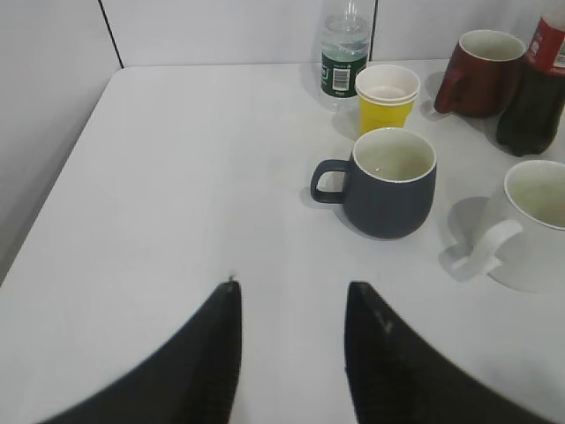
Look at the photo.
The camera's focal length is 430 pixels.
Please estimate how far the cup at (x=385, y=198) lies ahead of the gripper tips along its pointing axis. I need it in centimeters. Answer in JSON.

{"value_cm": 27}

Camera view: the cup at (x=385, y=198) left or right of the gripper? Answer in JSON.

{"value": "right"}

